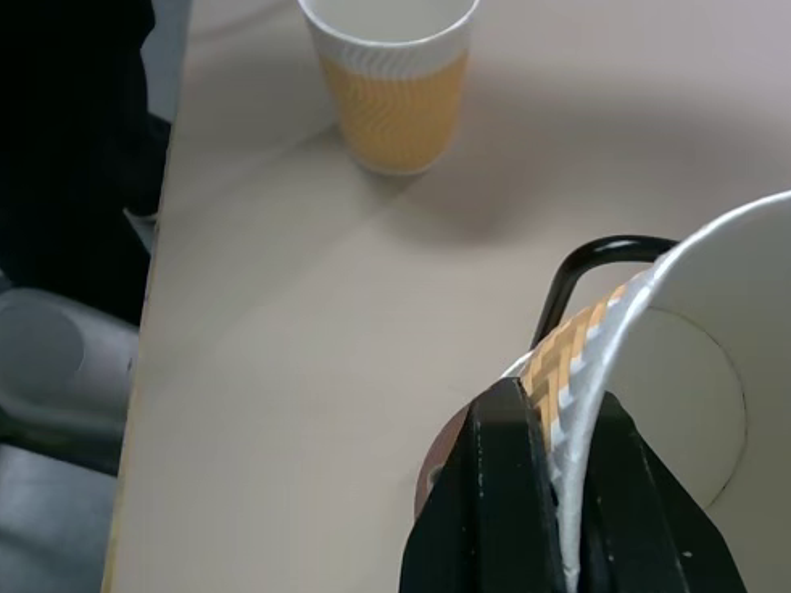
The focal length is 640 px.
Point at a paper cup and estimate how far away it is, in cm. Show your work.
Location: (389, 10)
Opposite edges: (319, 59), (466, 59)
Apparent span = 466 - 319 = 147 px
Actual span ≈ 5.9 cm
Distance from the camera = focal length × actual span / apparent span = 640 × 5.9 / 147 = 25.7 cm
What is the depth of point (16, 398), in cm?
38.9
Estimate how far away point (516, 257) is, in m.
0.293
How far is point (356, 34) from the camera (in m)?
0.278
